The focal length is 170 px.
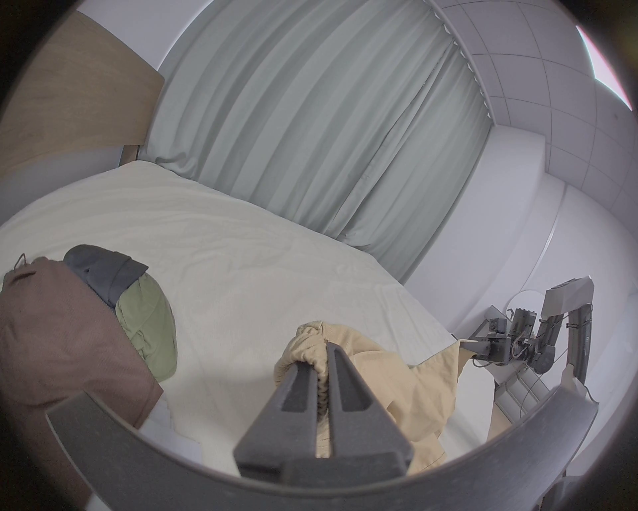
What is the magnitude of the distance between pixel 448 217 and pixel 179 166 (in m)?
2.601

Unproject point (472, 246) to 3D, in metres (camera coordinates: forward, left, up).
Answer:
(1.574, -1.774, 0.111)

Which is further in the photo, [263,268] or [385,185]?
[385,185]

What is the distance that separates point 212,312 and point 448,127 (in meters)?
2.162

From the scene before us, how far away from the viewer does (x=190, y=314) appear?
241 millimetres

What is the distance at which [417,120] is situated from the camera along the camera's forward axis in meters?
1.052

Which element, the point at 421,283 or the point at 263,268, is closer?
the point at 263,268

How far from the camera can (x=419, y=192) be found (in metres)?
1.465

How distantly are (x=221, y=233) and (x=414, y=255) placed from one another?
2019 mm

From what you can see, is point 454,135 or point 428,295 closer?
point 454,135

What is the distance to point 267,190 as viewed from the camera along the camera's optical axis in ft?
3.465

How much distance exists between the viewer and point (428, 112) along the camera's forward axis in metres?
1.046

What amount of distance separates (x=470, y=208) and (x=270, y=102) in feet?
7.518

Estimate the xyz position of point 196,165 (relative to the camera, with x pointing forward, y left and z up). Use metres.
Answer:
(0.809, 0.719, 0.530)

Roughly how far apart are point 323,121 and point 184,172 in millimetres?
892

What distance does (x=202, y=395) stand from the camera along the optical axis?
0.155m

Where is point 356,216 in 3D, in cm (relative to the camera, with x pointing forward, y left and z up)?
(143.8, -32.1, 34.1)

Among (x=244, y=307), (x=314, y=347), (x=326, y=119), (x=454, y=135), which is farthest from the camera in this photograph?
(x=454, y=135)

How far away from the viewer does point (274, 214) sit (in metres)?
1.115

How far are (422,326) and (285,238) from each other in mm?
800

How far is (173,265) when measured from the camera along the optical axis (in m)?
0.297

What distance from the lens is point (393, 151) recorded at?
1134 mm

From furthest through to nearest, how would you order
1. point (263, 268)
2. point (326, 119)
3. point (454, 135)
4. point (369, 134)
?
point (454, 135) → point (369, 134) → point (326, 119) → point (263, 268)
